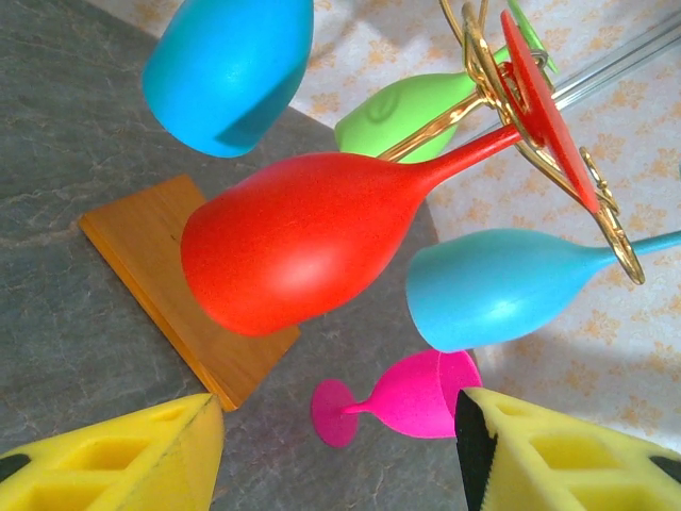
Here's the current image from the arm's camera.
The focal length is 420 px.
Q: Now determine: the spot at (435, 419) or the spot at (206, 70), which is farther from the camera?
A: the spot at (435, 419)
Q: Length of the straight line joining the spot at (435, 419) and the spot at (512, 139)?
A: 28.1 cm
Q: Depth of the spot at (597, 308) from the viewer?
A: 70.2 cm
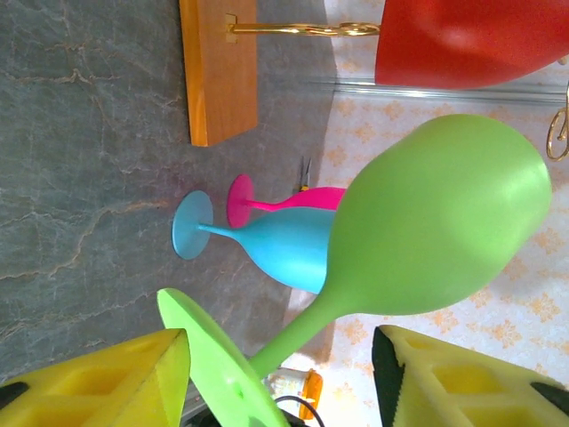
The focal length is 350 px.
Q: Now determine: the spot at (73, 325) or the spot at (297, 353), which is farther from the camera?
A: the spot at (297, 353)
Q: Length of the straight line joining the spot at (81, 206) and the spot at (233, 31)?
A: 22.4 cm
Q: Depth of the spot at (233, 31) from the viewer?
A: 34.4 cm
